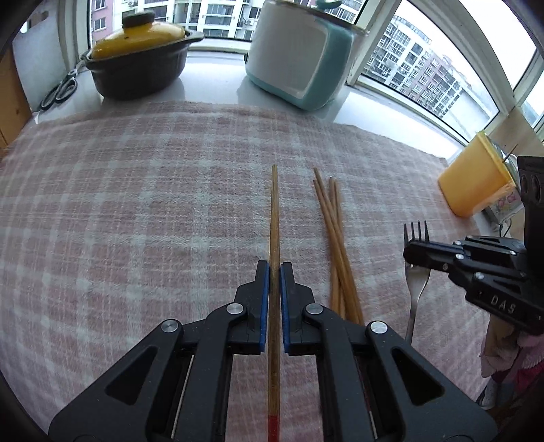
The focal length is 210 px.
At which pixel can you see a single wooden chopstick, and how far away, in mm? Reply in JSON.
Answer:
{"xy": [274, 218], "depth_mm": 149}

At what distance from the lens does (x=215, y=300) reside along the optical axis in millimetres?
132

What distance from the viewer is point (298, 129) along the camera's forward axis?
24.7cm

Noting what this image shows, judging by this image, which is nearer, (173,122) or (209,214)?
(209,214)

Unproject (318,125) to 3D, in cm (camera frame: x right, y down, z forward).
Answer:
(6.2, -12.1, 26.4)

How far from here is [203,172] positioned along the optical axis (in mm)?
180

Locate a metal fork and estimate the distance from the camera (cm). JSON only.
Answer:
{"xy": [415, 272], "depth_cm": 14.3}

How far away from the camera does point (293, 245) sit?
6.65 inches

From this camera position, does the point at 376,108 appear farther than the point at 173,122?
Yes

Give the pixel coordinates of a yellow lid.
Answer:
(139, 38)

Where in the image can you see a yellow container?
(476, 180)

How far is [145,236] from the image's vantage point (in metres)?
0.138

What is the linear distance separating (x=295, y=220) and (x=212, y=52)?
401mm

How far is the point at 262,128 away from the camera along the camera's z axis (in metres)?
0.230

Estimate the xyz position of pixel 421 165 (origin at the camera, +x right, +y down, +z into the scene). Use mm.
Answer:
(280, -93, 316)

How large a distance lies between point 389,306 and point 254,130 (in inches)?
9.18

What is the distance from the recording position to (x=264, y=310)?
3.13 inches

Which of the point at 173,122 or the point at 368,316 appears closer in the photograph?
the point at 368,316

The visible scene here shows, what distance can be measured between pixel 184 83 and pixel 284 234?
27.0 cm

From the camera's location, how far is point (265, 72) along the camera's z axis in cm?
25.2

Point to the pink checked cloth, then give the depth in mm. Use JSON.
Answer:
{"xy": [136, 204], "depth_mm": 147}

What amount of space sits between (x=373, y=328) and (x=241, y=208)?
135mm
